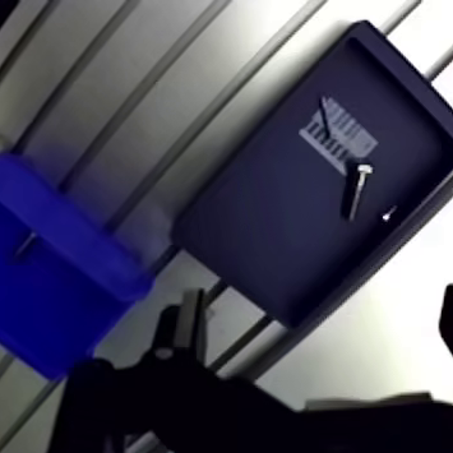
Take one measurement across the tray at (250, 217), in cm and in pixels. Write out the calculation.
Physical size ~ 21.0 cm
Edges: (227, 284), (421, 75)
Apparent size = sqrt((421 - 227)**2 + (284 - 75)**2) = 285 px
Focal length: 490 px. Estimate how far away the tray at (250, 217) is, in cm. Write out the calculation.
Distance = focal length * physical size / apparent size = 490 * 21.0 / 285 = 36.1 cm
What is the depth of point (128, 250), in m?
0.387
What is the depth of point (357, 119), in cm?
34.6
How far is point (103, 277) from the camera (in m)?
0.330
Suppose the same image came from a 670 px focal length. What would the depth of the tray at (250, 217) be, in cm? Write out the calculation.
Distance = focal length * physical size / apparent size = 670 * 21.0 / 285 = 49.4 cm
